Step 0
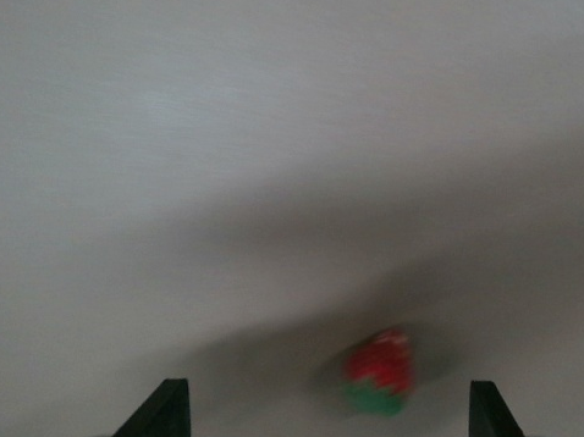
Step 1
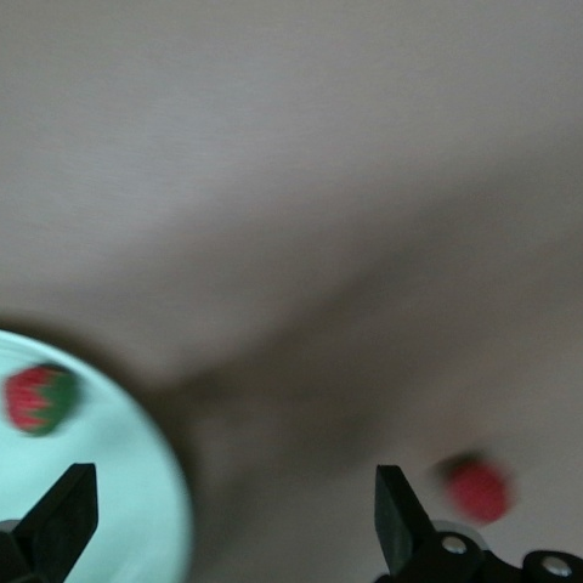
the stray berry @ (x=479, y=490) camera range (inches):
9.5
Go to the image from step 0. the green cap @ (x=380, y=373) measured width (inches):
1.3
